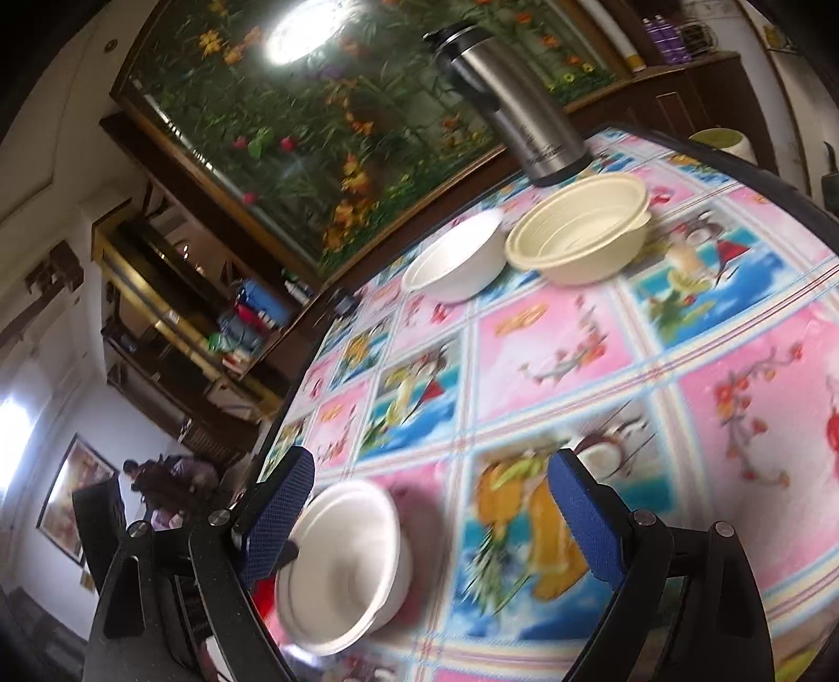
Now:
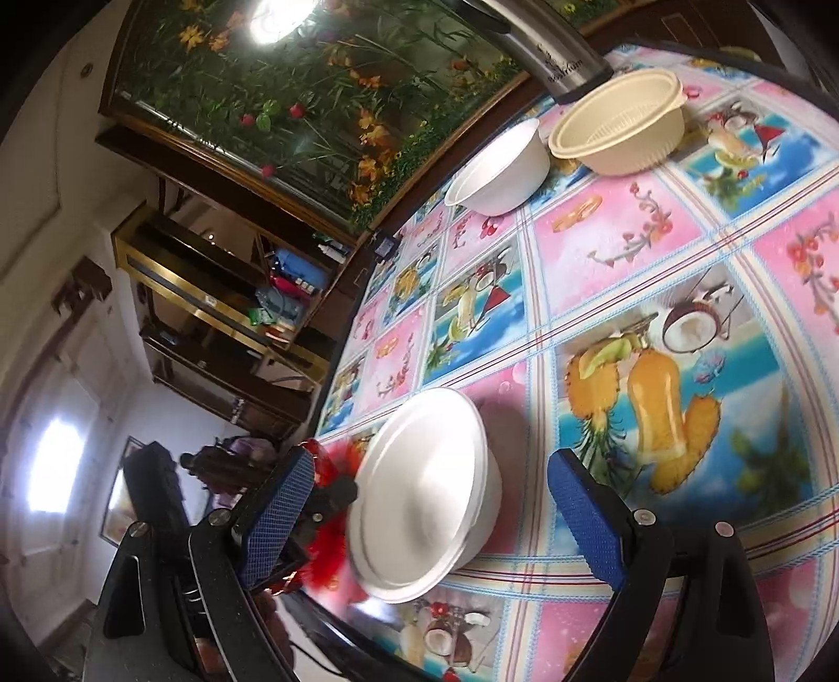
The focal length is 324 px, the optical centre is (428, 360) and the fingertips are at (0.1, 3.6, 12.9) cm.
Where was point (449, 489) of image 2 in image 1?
[368, 565]
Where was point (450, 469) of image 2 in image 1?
[370, 548]
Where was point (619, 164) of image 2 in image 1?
[568, 277]
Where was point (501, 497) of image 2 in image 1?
[411, 579]
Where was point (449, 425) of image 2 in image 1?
[372, 510]
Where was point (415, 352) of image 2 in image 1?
[354, 426]
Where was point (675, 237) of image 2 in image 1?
[605, 363]
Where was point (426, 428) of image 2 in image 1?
[352, 508]
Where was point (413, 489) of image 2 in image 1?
[337, 560]
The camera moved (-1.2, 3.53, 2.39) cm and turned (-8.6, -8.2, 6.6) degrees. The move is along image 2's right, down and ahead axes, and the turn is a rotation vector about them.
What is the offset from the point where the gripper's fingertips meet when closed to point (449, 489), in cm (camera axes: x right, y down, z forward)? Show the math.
Same point in image 1: (368, 565)
Lens distortion: too large to triangulate
Depth ≈ 19.9 cm
Right of the camera ≈ 1.4 cm
Down from the camera ≈ 8.4 cm
From the fingertips = (right, down, depth) − fingertips = (1.4, 8.4, 19.9) − (0.1, 3.6, 12.9) = (1.3, 4.8, 7.0) cm
If I closed now, would that point be between the fingertips? no
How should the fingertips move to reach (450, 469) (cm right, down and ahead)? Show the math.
Same point in image 1: (370, 548)
Lens distortion: too large to triangulate
Depth ≈ 20.5 cm
Right of the camera ≈ 1.5 cm
Down from the camera ≈ 7.2 cm
From the fingertips = (right, down, depth) − fingertips = (1.5, 7.2, 20.5) − (0.1, 3.6, 12.9) = (1.4, 3.6, 7.6) cm
If I closed now, would that point be between the fingertips? no
